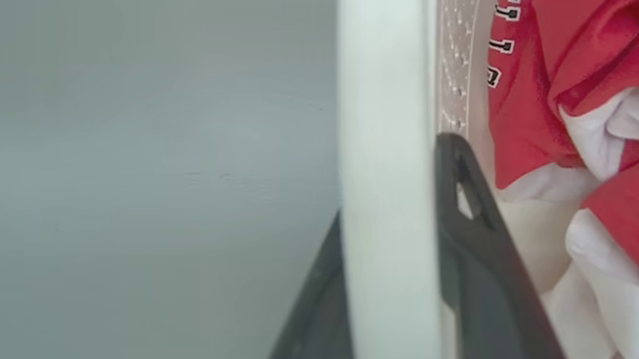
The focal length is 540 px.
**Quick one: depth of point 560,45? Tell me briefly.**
Approximately 15.9 centimeters.

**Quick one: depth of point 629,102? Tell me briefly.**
Approximately 15.7 centimeters.

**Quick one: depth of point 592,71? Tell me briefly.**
Approximately 15.5 centimeters.

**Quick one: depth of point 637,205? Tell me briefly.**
Approximately 16.0 centimeters.

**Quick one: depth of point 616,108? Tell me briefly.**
Approximately 16.0 centimeters.

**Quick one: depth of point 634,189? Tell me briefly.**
Approximately 16.0 centimeters.

